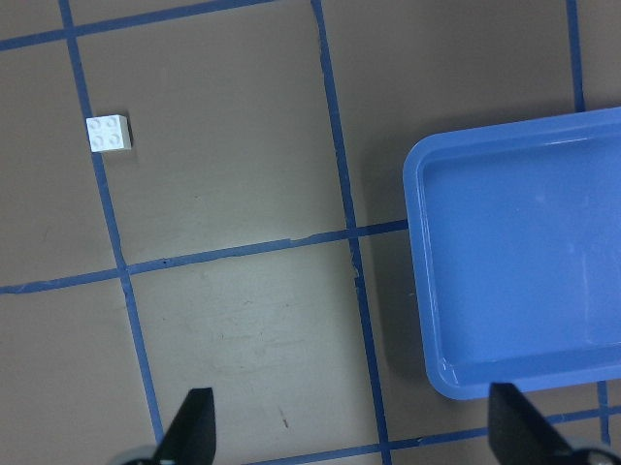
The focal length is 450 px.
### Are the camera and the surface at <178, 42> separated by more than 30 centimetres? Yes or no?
Yes

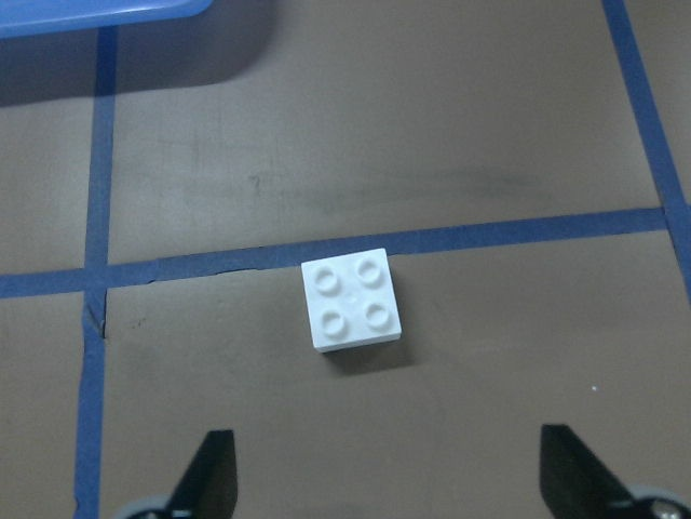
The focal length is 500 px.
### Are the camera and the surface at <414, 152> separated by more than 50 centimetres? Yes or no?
No

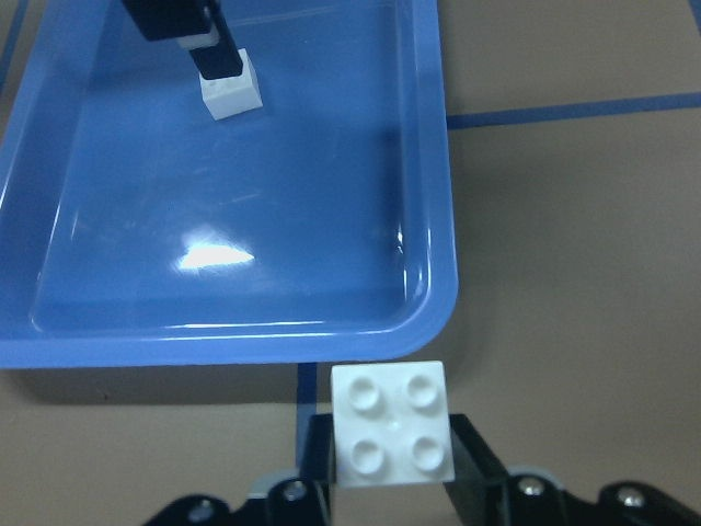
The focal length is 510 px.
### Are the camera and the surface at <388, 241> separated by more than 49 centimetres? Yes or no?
No

